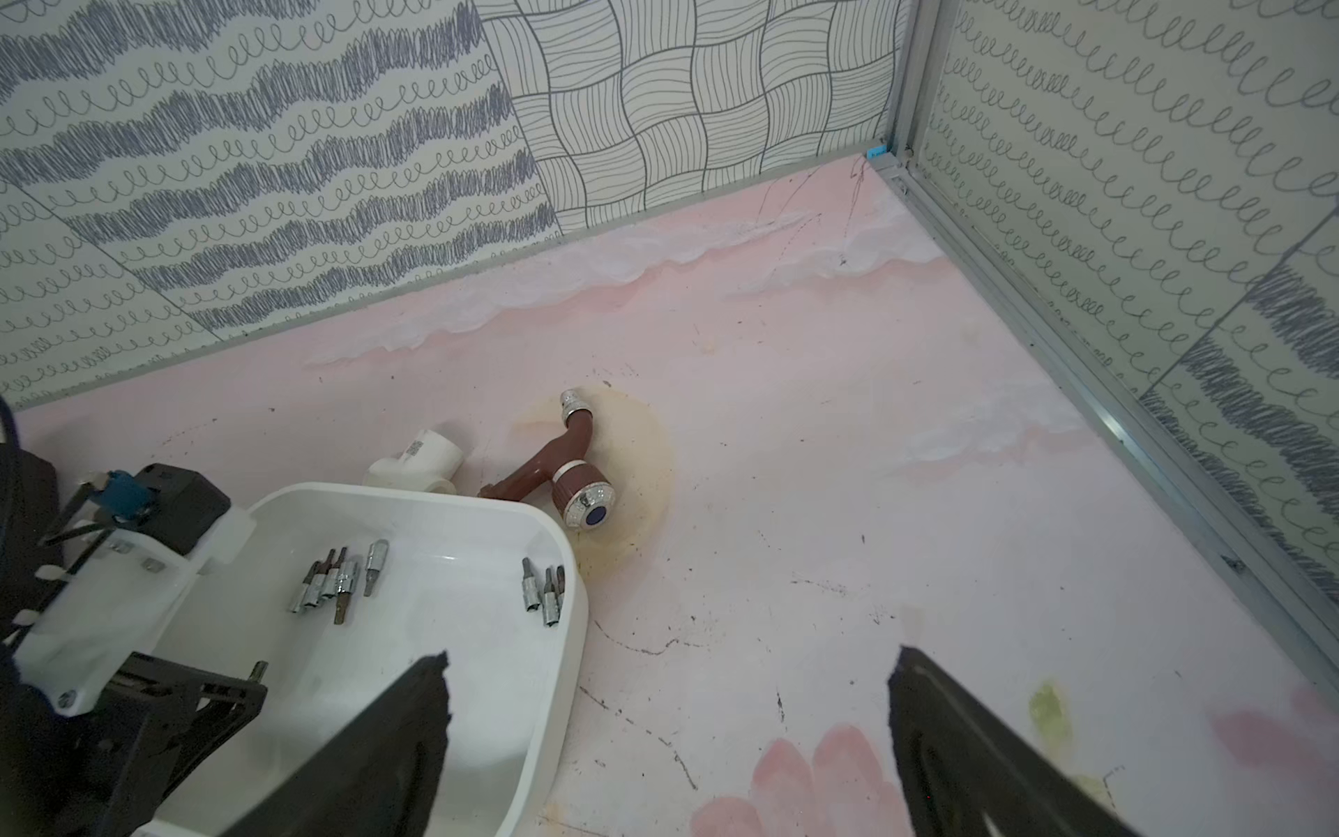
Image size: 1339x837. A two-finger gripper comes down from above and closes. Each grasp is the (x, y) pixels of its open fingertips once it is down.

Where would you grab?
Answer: [[544, 488], [640, 503]]

